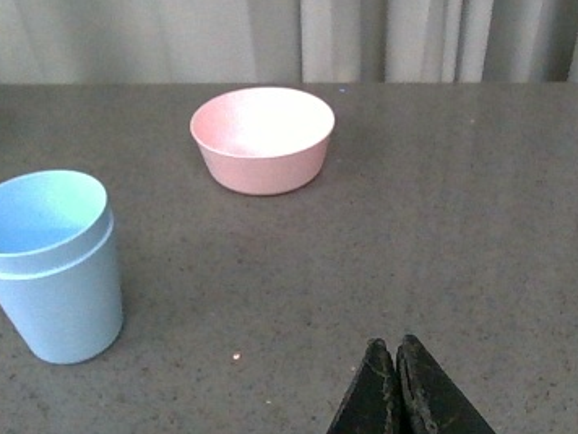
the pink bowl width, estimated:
113 millimetres
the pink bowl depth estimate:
596 millimetres
